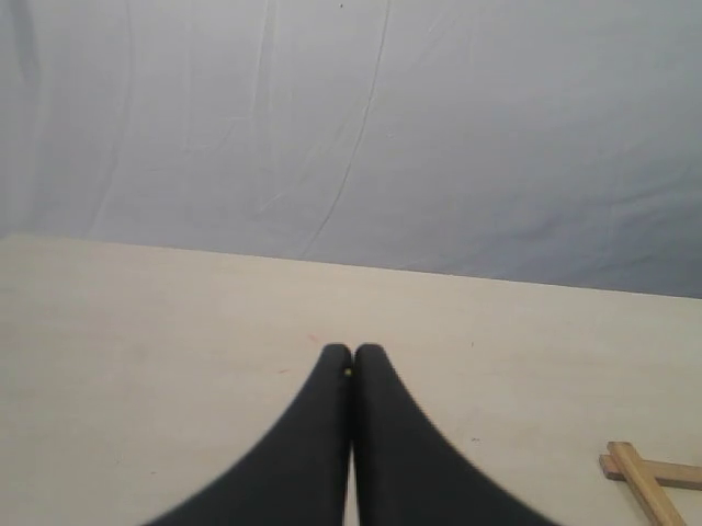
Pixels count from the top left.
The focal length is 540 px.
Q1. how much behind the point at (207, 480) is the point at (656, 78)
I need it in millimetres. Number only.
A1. 439

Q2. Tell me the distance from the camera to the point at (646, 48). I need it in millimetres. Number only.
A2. 801

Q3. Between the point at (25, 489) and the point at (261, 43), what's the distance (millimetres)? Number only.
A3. 644

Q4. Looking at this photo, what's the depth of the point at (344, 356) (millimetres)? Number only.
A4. 111

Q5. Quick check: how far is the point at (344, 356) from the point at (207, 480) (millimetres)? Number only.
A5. 314

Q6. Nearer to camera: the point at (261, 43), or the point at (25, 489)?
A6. point at (25, 489)

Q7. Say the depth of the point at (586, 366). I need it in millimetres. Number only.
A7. 564

